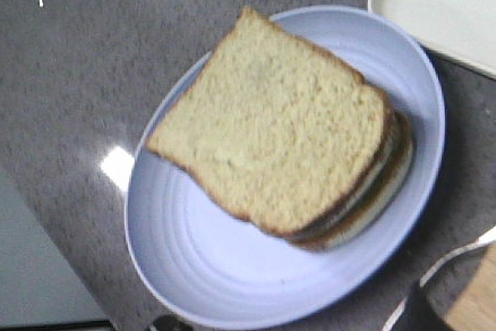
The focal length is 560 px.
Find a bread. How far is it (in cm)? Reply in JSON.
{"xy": [281, 132], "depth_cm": 31.2}
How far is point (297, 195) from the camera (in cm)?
29.6
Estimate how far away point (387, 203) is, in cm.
31.5
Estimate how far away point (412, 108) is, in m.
0.329
